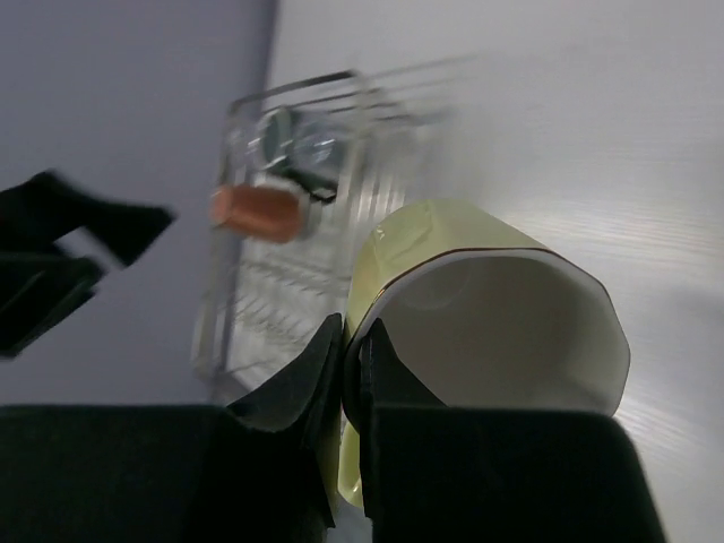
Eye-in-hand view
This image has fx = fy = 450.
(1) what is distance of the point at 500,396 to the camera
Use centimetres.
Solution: 16.7
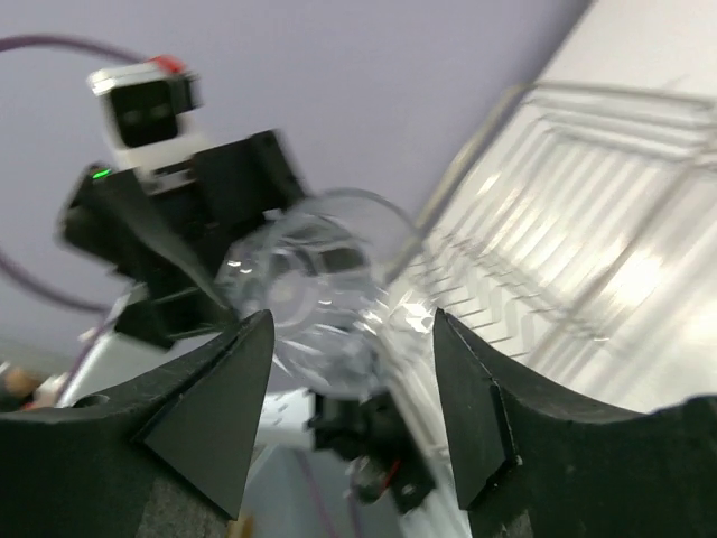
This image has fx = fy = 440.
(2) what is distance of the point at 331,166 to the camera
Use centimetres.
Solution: 74.3
